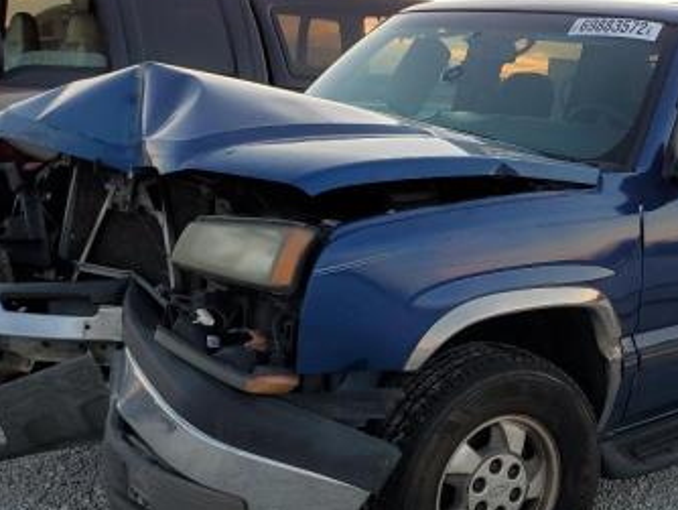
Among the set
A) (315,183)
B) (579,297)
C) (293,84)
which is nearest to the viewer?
(315,183)

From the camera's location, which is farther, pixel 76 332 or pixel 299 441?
pixel 76 332

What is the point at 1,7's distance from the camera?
6236 mm

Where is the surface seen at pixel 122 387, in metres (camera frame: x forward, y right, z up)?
(2.72, -0.56, -0.34)

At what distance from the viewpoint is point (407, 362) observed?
258cm

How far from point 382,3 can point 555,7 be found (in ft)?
12.5

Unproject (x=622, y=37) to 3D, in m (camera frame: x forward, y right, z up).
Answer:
(3.58, 0.99, 0.76)

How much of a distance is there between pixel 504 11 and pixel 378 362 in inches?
75.8

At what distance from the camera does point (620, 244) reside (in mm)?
3045

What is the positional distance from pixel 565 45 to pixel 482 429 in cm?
154

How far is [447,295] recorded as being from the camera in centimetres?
263

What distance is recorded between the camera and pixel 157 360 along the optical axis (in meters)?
2.68

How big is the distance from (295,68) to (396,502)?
4.82m

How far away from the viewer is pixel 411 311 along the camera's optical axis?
2.57 metres

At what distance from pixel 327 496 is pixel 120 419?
584 millimetres

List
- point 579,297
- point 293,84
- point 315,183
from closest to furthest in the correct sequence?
point 315,183, point 579,297, point 293,84

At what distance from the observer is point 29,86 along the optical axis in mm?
6082

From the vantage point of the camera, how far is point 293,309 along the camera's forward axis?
2.51 meters

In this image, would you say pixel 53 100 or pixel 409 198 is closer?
pixel 409 198

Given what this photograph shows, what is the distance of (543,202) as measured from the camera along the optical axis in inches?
114

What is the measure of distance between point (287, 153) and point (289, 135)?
0.24m

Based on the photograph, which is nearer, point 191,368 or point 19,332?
point 191,368

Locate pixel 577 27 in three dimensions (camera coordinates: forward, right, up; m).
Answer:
(3.69, 0.86, 0.81)
